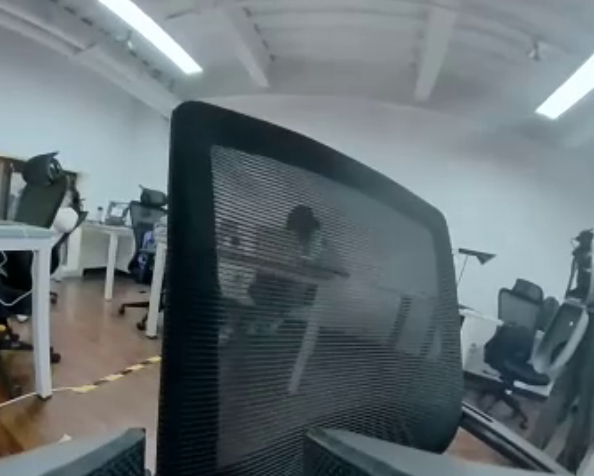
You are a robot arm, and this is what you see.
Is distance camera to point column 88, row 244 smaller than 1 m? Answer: nope
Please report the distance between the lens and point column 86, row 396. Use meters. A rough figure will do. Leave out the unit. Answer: 0.8
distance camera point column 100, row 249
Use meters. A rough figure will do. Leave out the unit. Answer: 2.9
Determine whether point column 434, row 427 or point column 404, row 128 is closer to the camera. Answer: point column 434, row 427
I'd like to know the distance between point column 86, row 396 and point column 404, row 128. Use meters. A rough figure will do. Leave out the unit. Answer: 3.3
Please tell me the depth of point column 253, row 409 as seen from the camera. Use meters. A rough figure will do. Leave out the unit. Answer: 0.2
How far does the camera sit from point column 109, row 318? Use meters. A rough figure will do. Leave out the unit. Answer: 1.7
